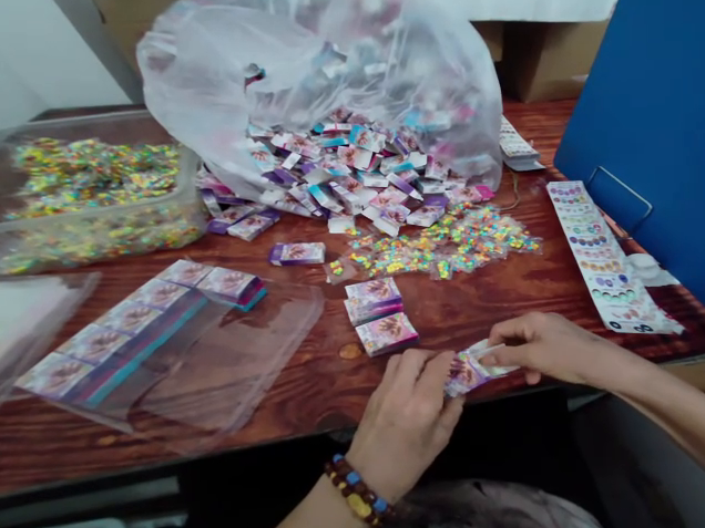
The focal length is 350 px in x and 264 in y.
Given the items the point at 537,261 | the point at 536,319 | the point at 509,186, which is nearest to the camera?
the point at 536,319

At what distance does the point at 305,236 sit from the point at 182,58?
1.151ft

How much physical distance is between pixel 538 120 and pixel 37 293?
1120 millimetres

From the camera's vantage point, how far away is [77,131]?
784 mm

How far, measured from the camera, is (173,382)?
1.446 feet

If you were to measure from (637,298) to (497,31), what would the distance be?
959 mm

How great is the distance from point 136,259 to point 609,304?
26.63 inches

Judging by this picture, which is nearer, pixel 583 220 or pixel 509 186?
pixel 583 220

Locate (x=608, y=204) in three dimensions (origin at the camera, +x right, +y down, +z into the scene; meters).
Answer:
(0.423, -0.130, 0.505)

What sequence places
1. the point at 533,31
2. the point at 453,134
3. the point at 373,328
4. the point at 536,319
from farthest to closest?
the point at 533,31, the point at 453,134, the point at 373,328, the point at 536,319

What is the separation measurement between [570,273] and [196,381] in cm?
49.4

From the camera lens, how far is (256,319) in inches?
19.17

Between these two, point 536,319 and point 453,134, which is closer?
point 536,319

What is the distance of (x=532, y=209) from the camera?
0.565 metres

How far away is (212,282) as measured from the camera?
1.535 ft

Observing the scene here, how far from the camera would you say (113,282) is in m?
0.580

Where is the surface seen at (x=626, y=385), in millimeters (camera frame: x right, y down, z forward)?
(183, 108, 215)

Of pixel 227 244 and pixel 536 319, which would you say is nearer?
pixel 536 319

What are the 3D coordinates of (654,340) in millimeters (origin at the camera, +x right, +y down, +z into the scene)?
(351, 120, 363)

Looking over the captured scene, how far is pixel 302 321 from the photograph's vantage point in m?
0.467

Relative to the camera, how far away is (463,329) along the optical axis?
16.36 inches

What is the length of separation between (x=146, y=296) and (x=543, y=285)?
1.629 feet

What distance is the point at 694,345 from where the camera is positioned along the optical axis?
0.350 meters
